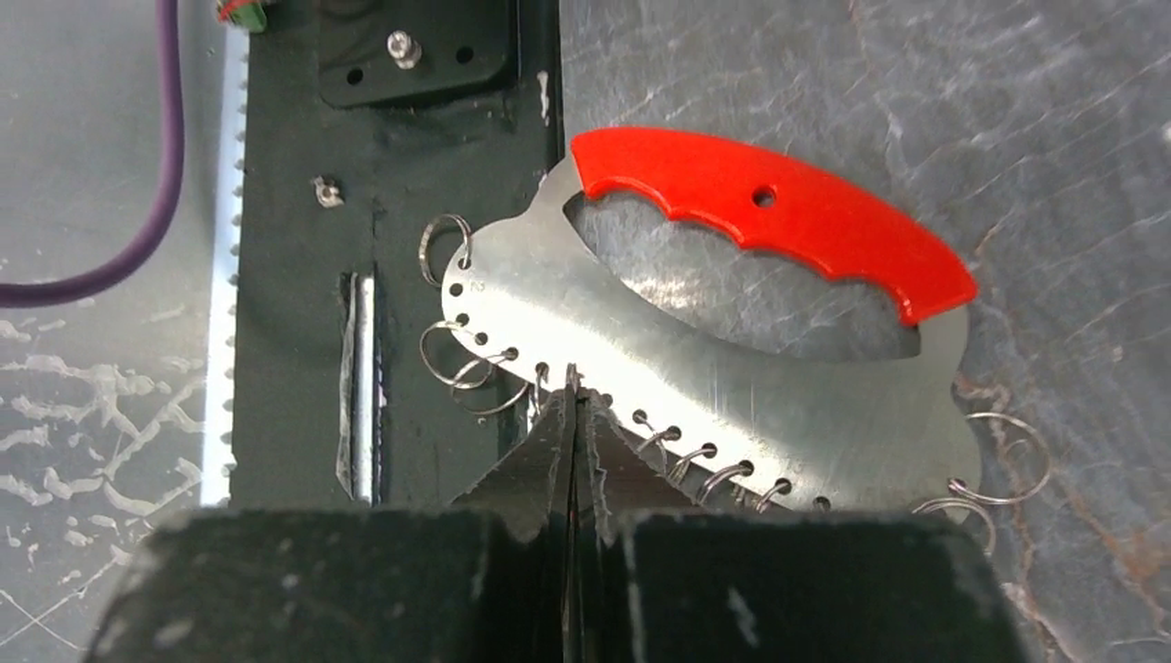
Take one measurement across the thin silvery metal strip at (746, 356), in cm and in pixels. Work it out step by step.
Physical size ~ 14.7 cm
Edge pixels: (471, 251), (976, 445)
Apparent size = sqrt((976 - 471)**2 + (445 - 251)**2) = 541 px
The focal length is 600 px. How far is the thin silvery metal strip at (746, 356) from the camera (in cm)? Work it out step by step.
Distance = focal length * physical size / apparent size = 600 * 14.7 / 541 = 16.3 cm
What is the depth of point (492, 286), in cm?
17.9
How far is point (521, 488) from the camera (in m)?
0.086
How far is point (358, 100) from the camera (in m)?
0.200
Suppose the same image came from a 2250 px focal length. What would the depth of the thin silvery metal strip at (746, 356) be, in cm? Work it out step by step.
Distance = focal length * physical size / apparent size = 2250 * 14.7 / 541 = 61.1 cm
